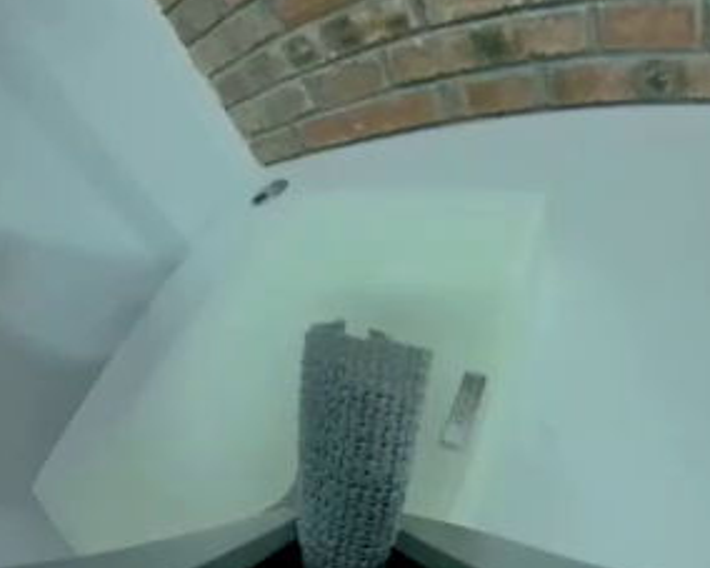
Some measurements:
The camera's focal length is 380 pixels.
how far apart the spot at column 426, row 11 and the knitted cloth near column 358, row 451
[1] 47.8 cm
[2] 70.1 cm
[1] 47.8 cm
closer one? the spot at column 508, row 171 / the knitted cloth near column 358, row 451
[1] the knitted cloth near column 358, row 451
[2] the spot at column 508, row 171
[1] the knitted cloth near column 358, row 451
What's the distance from my viewpoint to the spot at column 511, row 108?
[1] 69.4 cm
[2] 43.6 cm
[3] 17.2 cm
[4] 27.4 cm
[2] 43.6 cm
What's the depth of the spot at column 253, row 126 in this frame?
[1] 194.9 cm
[2] 108.8 cm
[3] 33.9 cm
[4] 60.8 cm
[4] 60.8 cm
Does the spot at column 426, row 11 fall at a range of less than 60 cm from the camera?
[1] No
[2] Yes
[2] Yes
In this image, is the spot at column 48, row 28 over 20 cm away from the camera?
[1] No
[2] Yes
[2] Yes
Of the spot at column 93, row 459 and the spot at column 688, row 248, which lies nearer to the camera?
[1] the spot at column 688, row 248
[2] the spot at column 93, row 459
[1] the spot at column 688, row 248
how far apart the spot at column 511, row 108 and the spot at column 93, row 459
[1] 17.7 cm
[2] 9.4 cm
[3] 33.1 cm
[4] 62.2 cm
[4] 62.2 cm
